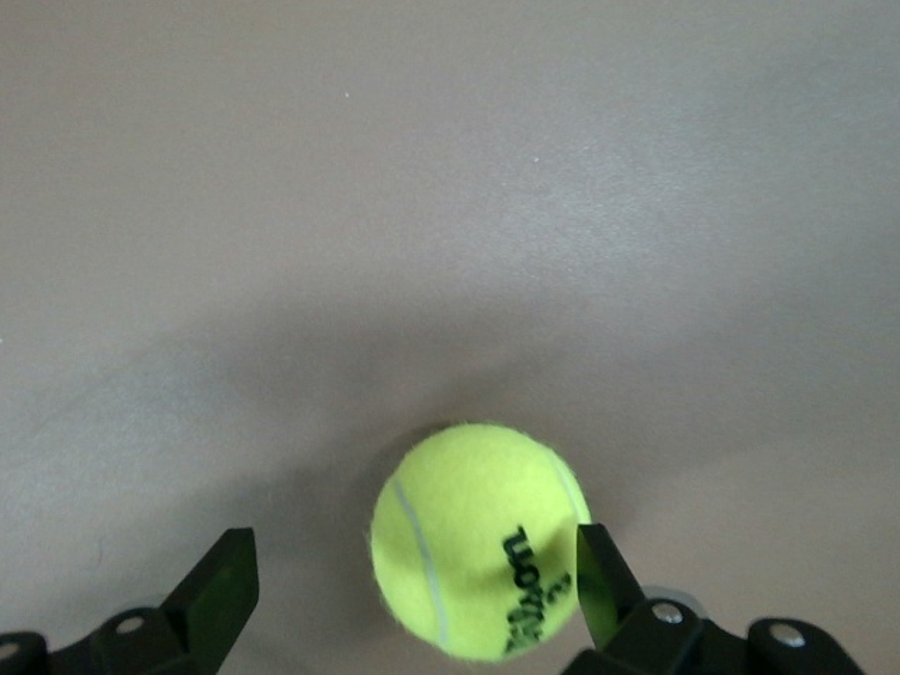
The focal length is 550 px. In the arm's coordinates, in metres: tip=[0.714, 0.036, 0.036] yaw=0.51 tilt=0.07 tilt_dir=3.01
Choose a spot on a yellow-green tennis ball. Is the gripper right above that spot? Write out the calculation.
Yellow-green tennis ball: pixel (480, 512)
Where the gripper would land: (417, 537)
Offset right in the image ≈ 0.019 m
Offset up in the image ≈ 0.014 m
Image right, in the arm's axes = (cos(yaw), sin(yaw)) = (cos(0.51), sin(0.51)) = (0.873, 0.488)
Image up, in the arm's axes = (-sin(yaw), cos(yaw)) = (-0.488, 0.873)
Move = offset right · image right + offset up · image up = 0.019 · (0.873, 0.488) + 0.014 · (-0.488, 0.873) = (0.010, 0.021) m
Target = tip + move = (0.714, 0.036) + (0.010, 0.021) = (0.724, 0.057) m
Length of the move = √(0.010² + 0.021²) = 0.023 m
Lined up (within 0.02 m)? 0.023 ≥ 0.02, so no
